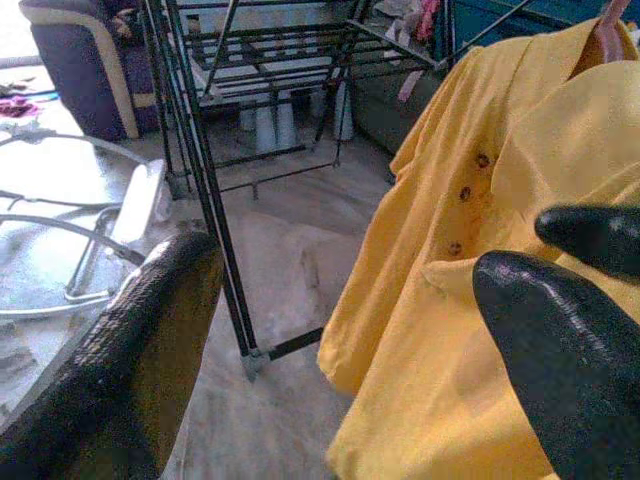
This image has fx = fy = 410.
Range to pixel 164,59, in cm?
66.4 centimeters

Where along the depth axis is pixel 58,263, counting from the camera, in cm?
106.1 centimeters

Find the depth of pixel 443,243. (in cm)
32.6 centimeters

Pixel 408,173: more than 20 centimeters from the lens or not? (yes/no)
yes

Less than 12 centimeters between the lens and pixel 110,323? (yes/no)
yes

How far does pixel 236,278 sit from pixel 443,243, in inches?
21.0 inches

